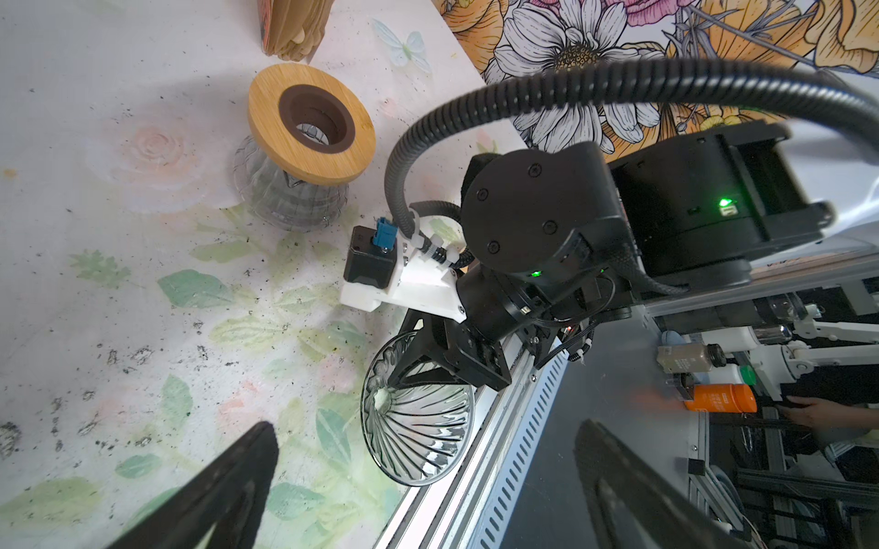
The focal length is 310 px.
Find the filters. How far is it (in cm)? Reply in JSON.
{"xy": [292, 29], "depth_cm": 35.8}
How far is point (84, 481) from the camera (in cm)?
19.9
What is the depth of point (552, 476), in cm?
41.7
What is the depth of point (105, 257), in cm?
23.7
